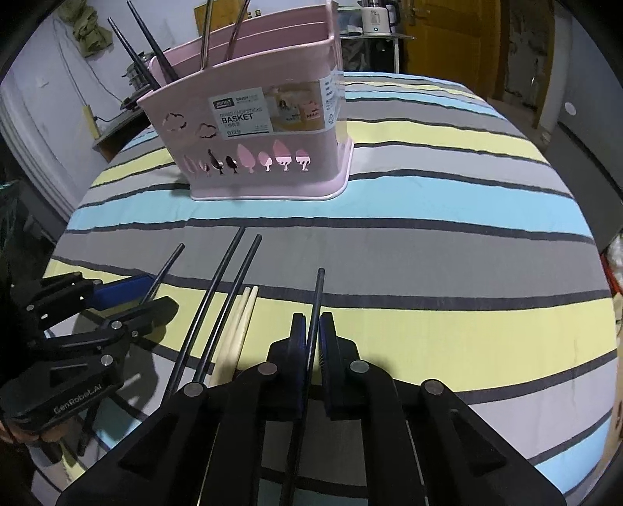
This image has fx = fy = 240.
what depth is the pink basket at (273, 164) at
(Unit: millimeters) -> 157 mm
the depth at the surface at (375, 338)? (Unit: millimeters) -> 114 mm
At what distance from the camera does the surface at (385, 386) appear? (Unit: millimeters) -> 68 mm
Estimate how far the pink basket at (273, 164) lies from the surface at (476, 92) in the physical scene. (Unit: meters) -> 2.033 m
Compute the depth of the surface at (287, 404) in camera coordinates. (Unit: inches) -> 2.6 in
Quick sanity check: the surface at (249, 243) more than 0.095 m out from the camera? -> yes
